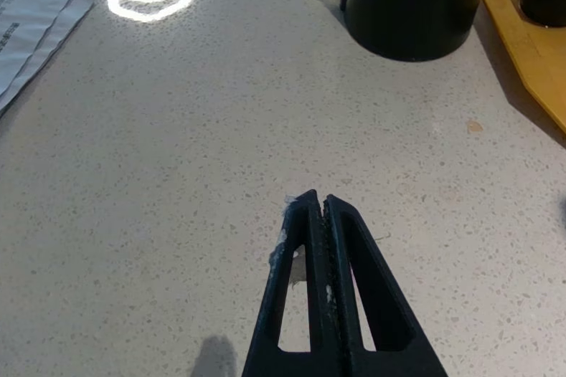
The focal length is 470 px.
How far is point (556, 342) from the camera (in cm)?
33.2
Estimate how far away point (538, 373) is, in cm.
32.3
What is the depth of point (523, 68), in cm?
42.1
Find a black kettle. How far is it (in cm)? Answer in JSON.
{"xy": [409, 3], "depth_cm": 41.6}
